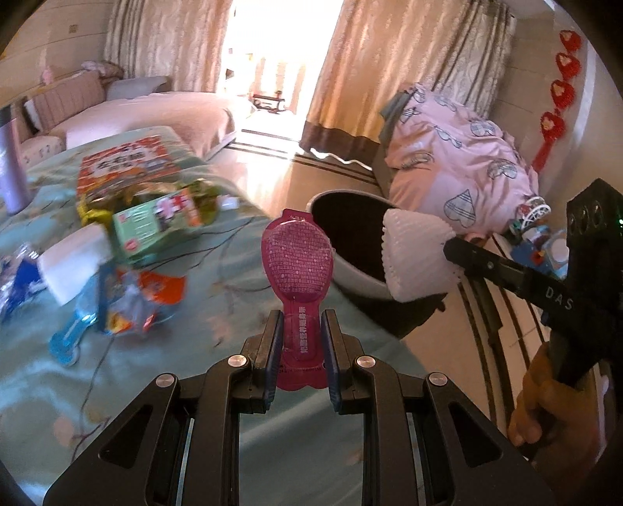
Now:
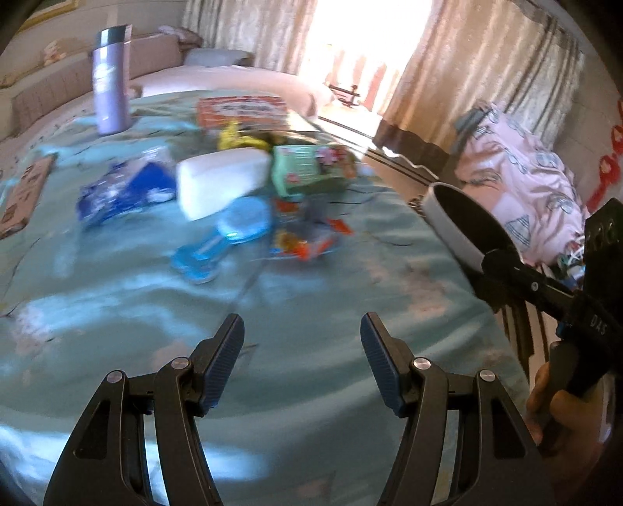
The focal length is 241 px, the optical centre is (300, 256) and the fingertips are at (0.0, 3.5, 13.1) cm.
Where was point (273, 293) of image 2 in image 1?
[119, 370]
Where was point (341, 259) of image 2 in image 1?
[183, 323]
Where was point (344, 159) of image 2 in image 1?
[186, 206]
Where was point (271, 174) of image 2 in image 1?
[115, 244]
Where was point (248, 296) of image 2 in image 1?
[100, 374]
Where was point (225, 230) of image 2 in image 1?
[81, 314]
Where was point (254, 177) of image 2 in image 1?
[100, 253]
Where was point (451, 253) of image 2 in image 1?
[331, 282]
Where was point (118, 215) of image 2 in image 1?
[18, 306]
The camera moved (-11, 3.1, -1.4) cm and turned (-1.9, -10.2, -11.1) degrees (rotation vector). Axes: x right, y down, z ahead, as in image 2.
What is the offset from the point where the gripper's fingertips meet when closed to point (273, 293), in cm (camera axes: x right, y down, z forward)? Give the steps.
In image 1: (119, 370)
Lens distortion: too large to triangulate
Estimated depth ≈ 17.1 cm
Right of the camera = (x − centre x) × depth / focal length = (273 − 300) × 17.1 / 241 = -1.9 cm
Down from the camera = (y − centre y) × depth / focal length = (293 − 256) × 17.1 / 241 = 2.6 cm
From the fingertips = (right, down, depth) − fingertips = (-1.9, 2.6, 17.1) − (0.0, 3.5, 13.1) = (-1.9, -0.9, 4.0) cm
Would the fingertips close on that exact spot? no
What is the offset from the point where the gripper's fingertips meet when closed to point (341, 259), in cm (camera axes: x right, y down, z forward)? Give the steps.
In image 1: (183, 323)
Lens distortion: too large to triangulate
Estimated depth ≈ 20.8 cm
Right of the camera = (x − centre x) × depth / focal length = (341 − 300) × 20.8 / 241 = 3.5 cm
Down from the camera = (y − centre y) × depth / focal length = (259 − 256) × 20.8 / 241 = 0.3 cm
From the fingertips = (right, down, depth) − fingertips = (3.5, 0.3, 20.8) − (0.0, 3.5, 13.1) = (3.5, -3.2, 7.7) cm
Would the fingertips close on that exact spot? no
